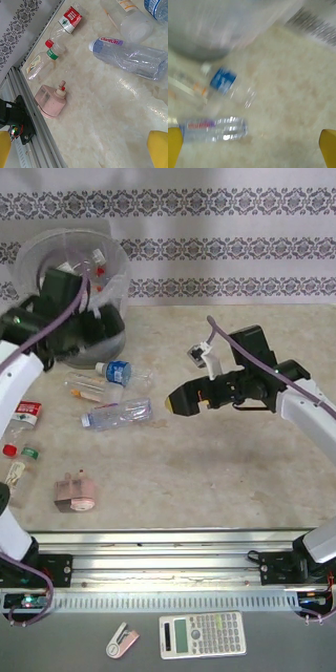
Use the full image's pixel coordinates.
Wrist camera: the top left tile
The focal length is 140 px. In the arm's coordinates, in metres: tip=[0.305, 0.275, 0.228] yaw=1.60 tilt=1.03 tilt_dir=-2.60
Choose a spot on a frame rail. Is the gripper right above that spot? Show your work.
Frame rail: at (44, 148)
Spot straight below the gripper: (154, 140)
Error right in the image ≈ -0.305 m
Error up in the image ≈ -0.017 m
Image right, in the arm's axes = (cos(yaw), sin(yaw)) = (cos(1.60), sin(1.60)) = (-0.029, 1.000)
Image up, in the arm's axes = (-sin(yaw), cos(yaw)) = (-1.000, -0.029)
Move = error right × image right + error up × image up = -0.305 × (-0.029, 1.000) + (-0.017) × (-1.000, -0.029) = (0.026, -0.305) m
New position = tip + move = (0.305, 0.275) + (0.026, -0.305) = (0.331, -0.030) m
Distance to move = √(0.026² + (-0.305)²) = 0.306 m
Lined up (within 0.02 m)? 0.306 ≥ 0.02, so no
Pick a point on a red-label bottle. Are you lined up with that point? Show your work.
Red-label bottle: at (70, 17)
Spot straight below the gripper: (154, 140)
Error right in the image ≈ -0.161 m
Error up in the image ≈ 0.364 m
Image right, in the arm's axes = (cos(yaw), sin(yaw)) = (cos(1.60), sin(1.60)) = (-0.029, 1.000)
Image up, in the arm's axes = (-sin(yaw), cos(yaw)) = (-1.000, -0.029)
Move = error right × image right + error up × image up = -0.161 × (-0.029, 1.000) + 0.364 × (-1.000, -0.029) = (-0.359, -0.172) m
New position = tip + move = (0.305, 0.275) + (-0.359, -0.172) = (-0.054, 0.103) m
Distance to move = √((-0.359)² + (-0.172)²) = 0.398 m
Lined up (within 0.02 m)? 0.398 ≥ 0.02, so no
